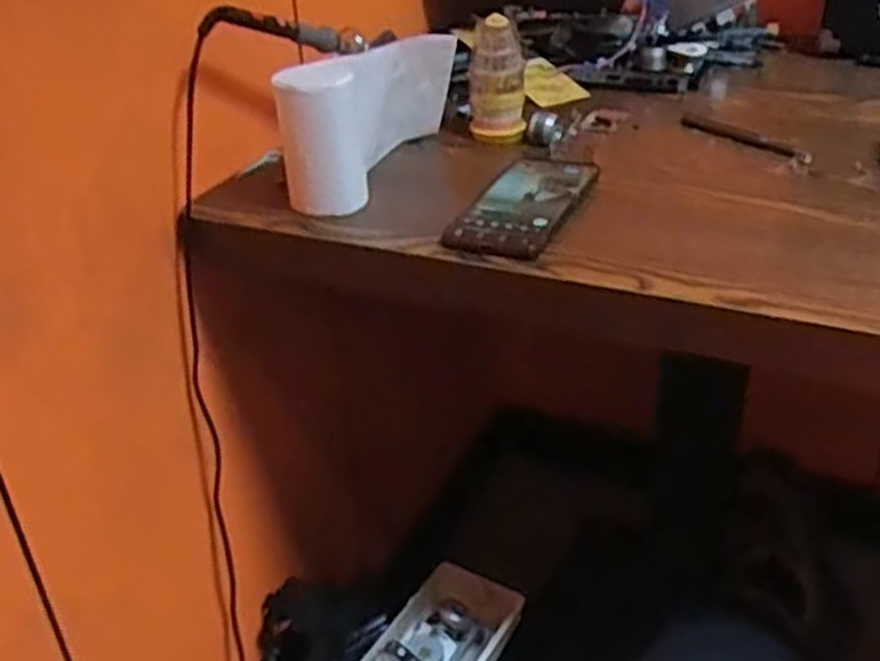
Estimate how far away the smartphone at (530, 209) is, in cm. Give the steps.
Edges: (440, 243), (598, 168)
True span across the line of sight ≈ 13.3 cm
Apparent span = √((598 - 440)² + (243 - 168)²) = 175 px
Focal length ≈ 910 px
Depth = focal length × true span / apparent span = 910 × 13.3 / 175 = 69.2 cm
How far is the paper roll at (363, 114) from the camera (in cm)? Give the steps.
Edges: (271, 83), (449, 83)
True span across the line of sight ≈ 14.4 cm
Apparent span = 449 - 271 = 178 px
Depth = focal length × true span / apparent span = 910 × 14.4 / 178 = 73.6 cm
